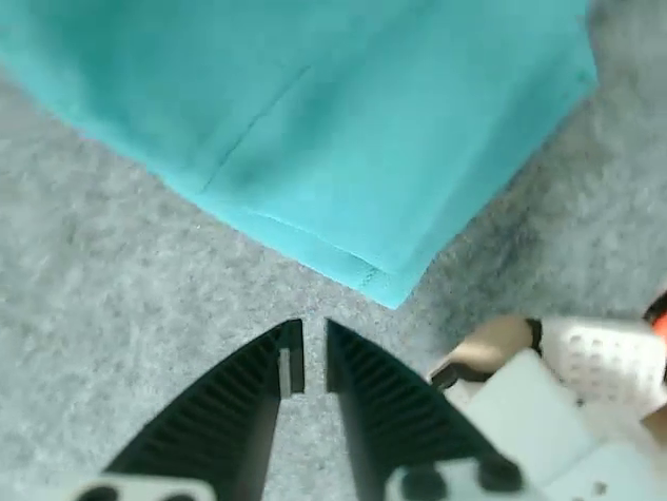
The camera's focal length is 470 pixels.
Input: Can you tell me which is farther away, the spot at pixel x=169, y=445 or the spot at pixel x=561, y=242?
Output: the spot at pixel x=561, y=242
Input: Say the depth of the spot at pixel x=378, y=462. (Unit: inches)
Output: 3.2 in
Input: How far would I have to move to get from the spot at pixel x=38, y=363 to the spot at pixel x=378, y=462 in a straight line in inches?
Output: 6.2 in
